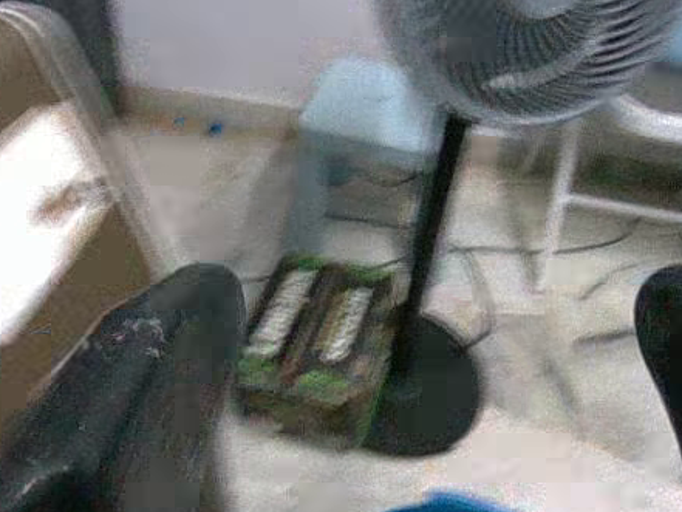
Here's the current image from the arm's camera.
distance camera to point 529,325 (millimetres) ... 1090
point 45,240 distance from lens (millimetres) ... 259
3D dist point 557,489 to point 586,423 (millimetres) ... 133
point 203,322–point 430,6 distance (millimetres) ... 472
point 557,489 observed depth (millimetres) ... 870
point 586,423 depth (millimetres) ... 953
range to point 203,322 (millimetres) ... 84
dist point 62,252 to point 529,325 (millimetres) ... 944
